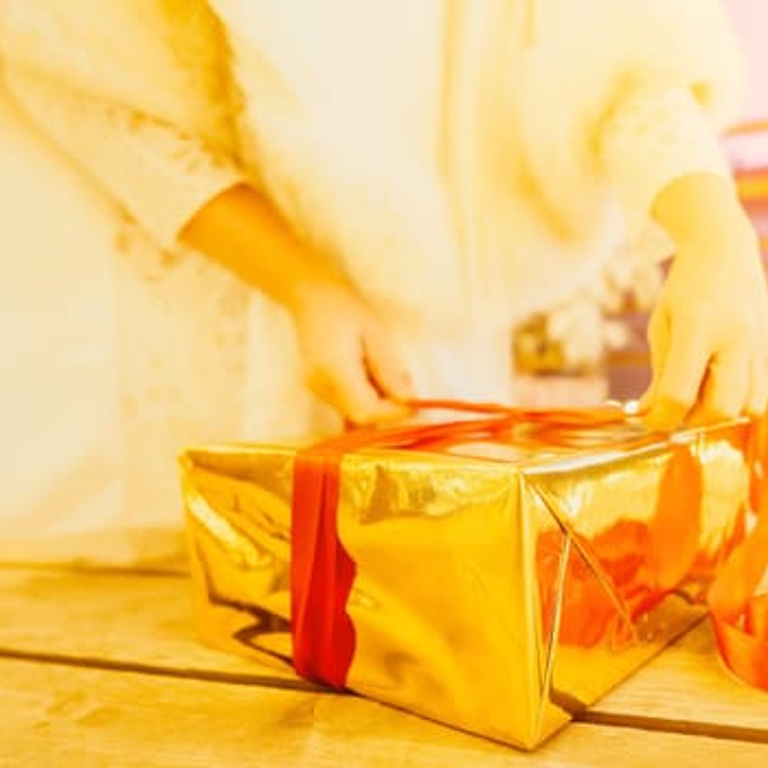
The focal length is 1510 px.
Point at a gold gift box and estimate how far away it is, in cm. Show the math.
Position in the image: (475, 562)
Edge pixels: (194, 576), (738, 540)
Apparent size = √((738 - 194)² + (576 - 540)²) = 545 px
Real size ≈ 31.0 cm
Depth = focal length × real size / apparent size = 1510 × 31.0 / 545 = 85.9 cm
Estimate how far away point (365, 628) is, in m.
0.881
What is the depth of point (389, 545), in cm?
85.7
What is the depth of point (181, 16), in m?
1.190
